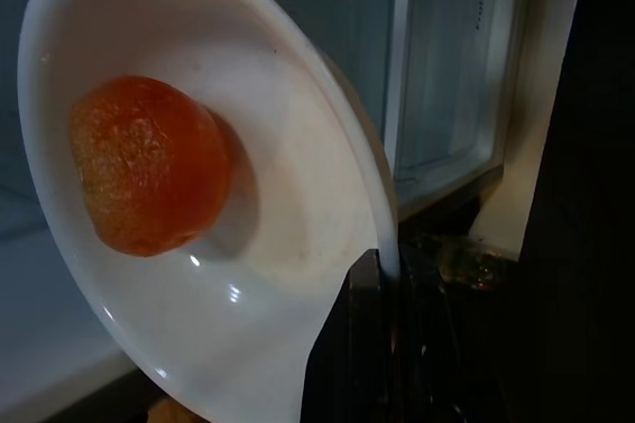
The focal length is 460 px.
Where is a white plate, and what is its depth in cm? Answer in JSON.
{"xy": [220, 315], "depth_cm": 17.6}
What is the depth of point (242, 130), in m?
0.153
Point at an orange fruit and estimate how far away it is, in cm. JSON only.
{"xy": [150, 155], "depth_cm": 13.3}
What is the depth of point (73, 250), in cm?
16.7
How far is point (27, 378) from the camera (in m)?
0.192
